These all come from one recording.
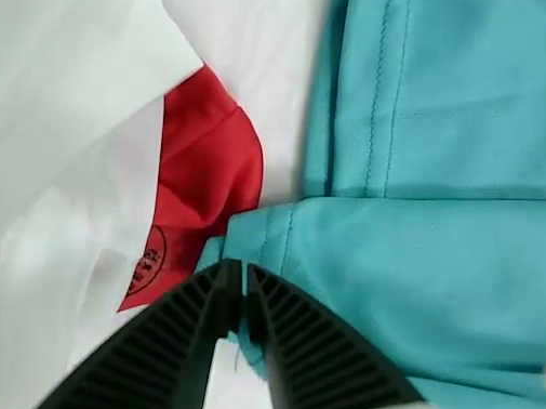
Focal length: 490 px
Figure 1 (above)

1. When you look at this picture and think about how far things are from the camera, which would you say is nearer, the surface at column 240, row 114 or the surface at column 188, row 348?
The surface at column 188, row 348.
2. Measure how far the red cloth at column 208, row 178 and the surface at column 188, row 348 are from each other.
Roughly 6.7 cm.
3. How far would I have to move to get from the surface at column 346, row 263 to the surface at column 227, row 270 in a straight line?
Roughly 5.2 cm.
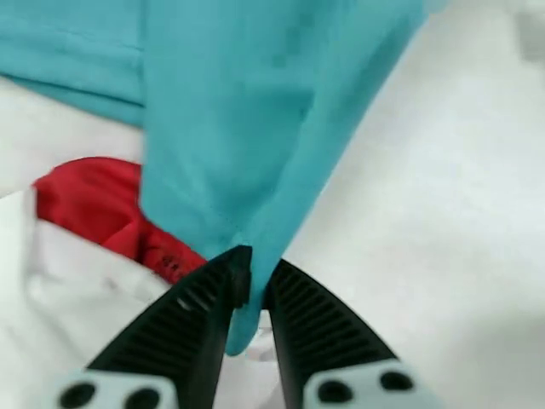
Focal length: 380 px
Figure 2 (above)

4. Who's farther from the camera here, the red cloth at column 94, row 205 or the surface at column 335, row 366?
The red cloth at column 94, row 205.
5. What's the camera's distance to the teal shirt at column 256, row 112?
Roughly 13.9 cm.
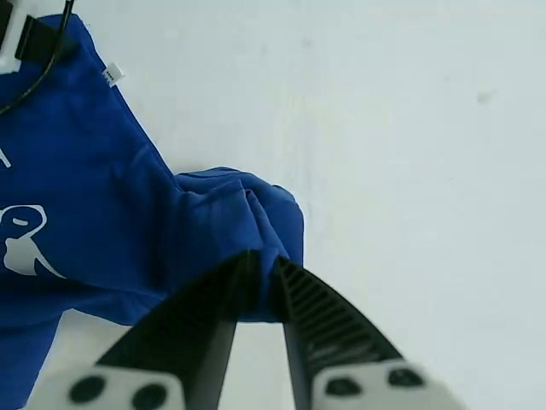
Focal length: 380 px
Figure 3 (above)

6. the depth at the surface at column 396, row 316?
Roughly 28.2 cm.
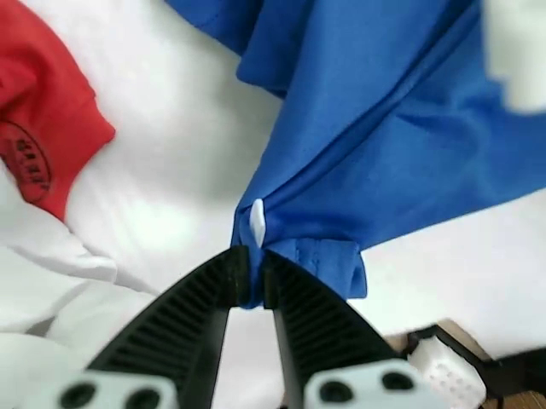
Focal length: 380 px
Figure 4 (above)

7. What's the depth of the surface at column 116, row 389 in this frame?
Roughly 7.2 cm.
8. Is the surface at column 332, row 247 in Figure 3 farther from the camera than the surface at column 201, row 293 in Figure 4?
Yes.
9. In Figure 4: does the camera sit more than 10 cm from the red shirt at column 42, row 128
Yes.
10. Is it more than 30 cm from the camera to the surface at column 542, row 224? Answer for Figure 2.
No.
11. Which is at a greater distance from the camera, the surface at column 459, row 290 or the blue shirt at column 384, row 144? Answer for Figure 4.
The surface at column 459, row 290.
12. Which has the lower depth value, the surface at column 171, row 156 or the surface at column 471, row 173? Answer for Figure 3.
The surface at column 171, row 156.
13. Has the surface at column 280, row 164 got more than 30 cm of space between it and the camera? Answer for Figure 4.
No.
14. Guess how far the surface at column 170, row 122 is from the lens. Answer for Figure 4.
Roughly 15.1 cm.
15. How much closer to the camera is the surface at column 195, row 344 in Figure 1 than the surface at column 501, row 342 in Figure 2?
7.0 cm.
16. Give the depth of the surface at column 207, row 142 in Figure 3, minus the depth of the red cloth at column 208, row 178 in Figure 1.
13.3 cm.
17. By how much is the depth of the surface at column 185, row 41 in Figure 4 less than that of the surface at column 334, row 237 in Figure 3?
15.1 cm.
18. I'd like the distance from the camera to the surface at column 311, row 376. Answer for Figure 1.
Roughly 8.8 cm.
